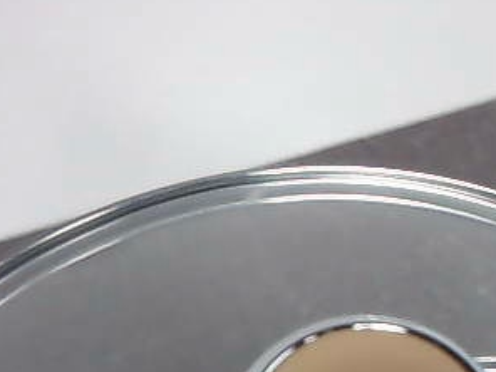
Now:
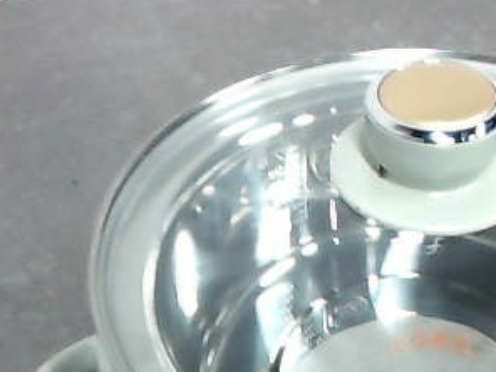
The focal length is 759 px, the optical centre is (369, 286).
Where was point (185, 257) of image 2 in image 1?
out of view
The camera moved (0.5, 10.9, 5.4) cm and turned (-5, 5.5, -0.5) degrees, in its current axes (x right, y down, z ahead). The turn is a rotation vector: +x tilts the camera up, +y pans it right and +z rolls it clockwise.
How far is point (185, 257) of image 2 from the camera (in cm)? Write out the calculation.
In image 1: out of view, so can't triangulate
Depth by eye ≈ 30.0 cm
